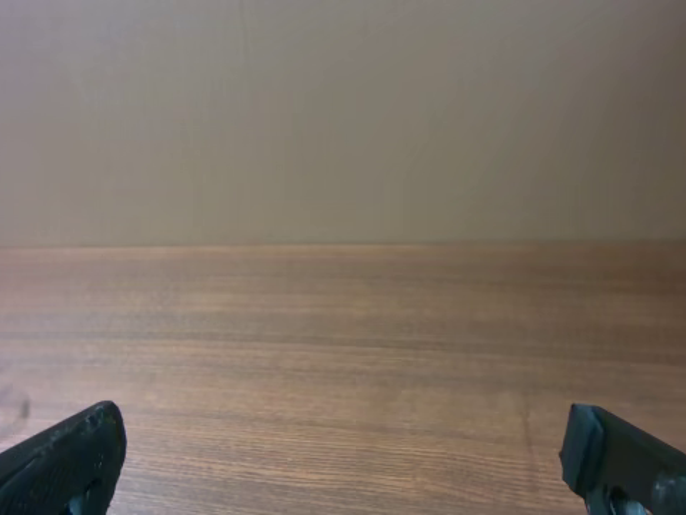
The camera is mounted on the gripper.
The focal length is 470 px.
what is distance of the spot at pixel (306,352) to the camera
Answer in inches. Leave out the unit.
16.9

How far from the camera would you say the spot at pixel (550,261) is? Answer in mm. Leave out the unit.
549

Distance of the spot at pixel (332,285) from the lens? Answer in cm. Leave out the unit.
54.3

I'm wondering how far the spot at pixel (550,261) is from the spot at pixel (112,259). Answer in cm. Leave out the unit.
59.1

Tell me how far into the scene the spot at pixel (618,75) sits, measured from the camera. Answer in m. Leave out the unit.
0.503

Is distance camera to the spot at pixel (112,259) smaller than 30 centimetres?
No.

